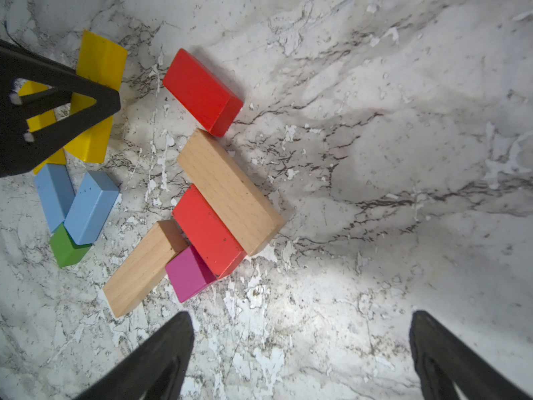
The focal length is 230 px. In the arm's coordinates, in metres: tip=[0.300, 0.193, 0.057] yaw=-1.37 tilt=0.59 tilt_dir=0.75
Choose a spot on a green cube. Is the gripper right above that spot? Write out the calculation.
Green cube: pixel (68, 252)
Where the gripper would land: (323, 286)
Gap right in the picture ~ -0.246 m
Gap up in the picture ~ 0.004 m
Picture right, in the arm's axes = (cos(yaw), sin(yaw)) = (cos(-1.37), sin(-1.37)) = (0.199, -0.980)
Picture up, in the arm's axes = (-sin(yaw), cos(yaw)) = (0.980, 0.199)
Move = gap right * picture right + gap up * picture up = -0.246 * (0.199, -0.980) + 0.004 * (0.980, 0.199) = (-0.045, 0.242) m
Target = tip + move = (0.300, 0.193) + (-0.045, 0.242) = (0.255, 0.435) m
Length of the move = sqrt((-0.045)**2 + 0.242**2) = 0.246 m
Lined up (within 0.02 m)? 0.246 >= 0.02, so no
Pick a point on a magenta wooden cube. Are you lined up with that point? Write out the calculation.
Magenta wooden cube: pixel (190, 275)
Where the gripper would land: (323, 286)
Gap right in the picture ~ -0.095 m
Gap up in the picture ~ 0.000 m
Picture right, in the arm's axes = (cos(yaw), sin(yaw)) = (cos(-1.37), sin(-1.37)) = (0.199, -0.980)
Picture up, in the arm's axes = (-sin(yaw), cos(yaw)) = (0.980, 0.199)
Move = gap right * picture right + gap up * picture up = -0.095 * (0.199, -0.980) + 0.000 * (0.980, 0.199) = (-0.019, 0.093) m
Target = tip + move = (0.300, 0.193) + (-0.019, 0.093) = (0.281, 0.286) m
Length of the move = sqrt((-0.019)**2 + 0.093**2) = 0.095 m
Lined up (within 0.02 m)? 0.095 >= 0.02, so no
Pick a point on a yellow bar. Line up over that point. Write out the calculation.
Yellow bar: pixel (101, 56)
Where the gripper would land: (323, 286)
Gap right in the picture ~ -0.150 m
Gap up in the picture ~ 0.145 m
Picture right, in the arm's axes = (cos(yaw), sin(yaw)) = (cos(-1.37), sin(-1.37)) = (0.199, -0.980)
Picture up, in the arm's axes = (-sin(yaw), cos(yaw)) = (0.980, 0.199)
Move = gap right * picture right + gap up * picture up = -0.150 * (0.199, -0.980) + 0.145 * (0.980, 0.199) = (0.112, 0.176) m
Target = tip + move = (0.300, 0.193) + (0.112, 0.176) = (0.412, 0.369) m
Length of the move = sqrt(0.112**2 + 0.176**2) = 0.209 m
Lined up already (within 0.02 m)? 0.209 >= 0.02, so no
